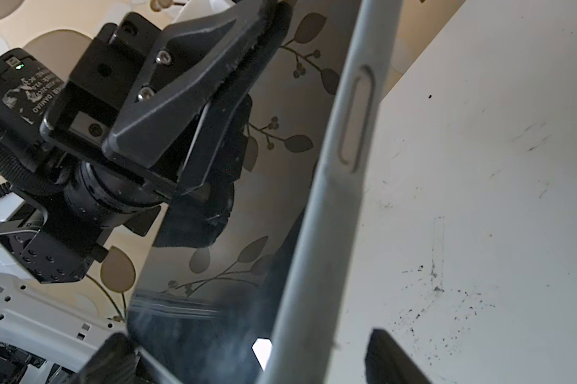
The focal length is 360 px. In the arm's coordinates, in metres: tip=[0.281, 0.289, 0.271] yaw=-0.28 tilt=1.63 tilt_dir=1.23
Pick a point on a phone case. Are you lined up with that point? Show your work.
Phone case: pixel (356, 166)
Going straight down, the gripper lands at: (244, 351)
Gap right in the image ≈ 0.053 m
Gap up in the image ≈ -0.010 m (measured parallel to the ground, though from here the point appears above the landing spot)
Image right, in the arm's axes = (cos(yaw), sin(yaw)) = (cos(-0.28), sin(-0.28)) = (0.961, -0.276)
Image up, in the arm's axes = (-sin(yaw), cos(yaw)) = (0.276, 0.961)
Move = gap right × image right + gap up × image up = 0.053 × (0.961, -0.276) + (-0.010) × (0.276, 0.961) = (0.048, -0.024) m
New position = tip + move = (0.281, 0.289) + (0.048, -0.024) = (0.329, 0.265) m
Distance to move = √(0.048² + (-0.024)²) = 0.054 m
Lined up (within 0.02 m)? 0.054 ≥ 0.02, so no
